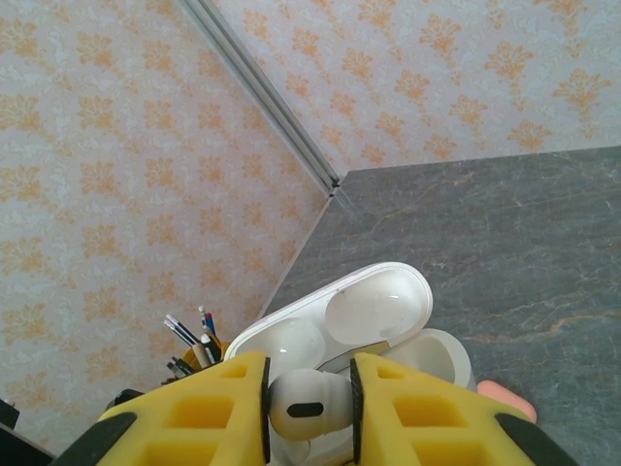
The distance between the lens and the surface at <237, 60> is 697 millimeters.
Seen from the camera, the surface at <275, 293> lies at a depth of 715 millimeters.
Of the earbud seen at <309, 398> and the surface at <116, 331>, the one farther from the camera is the surface at <116, 331>.
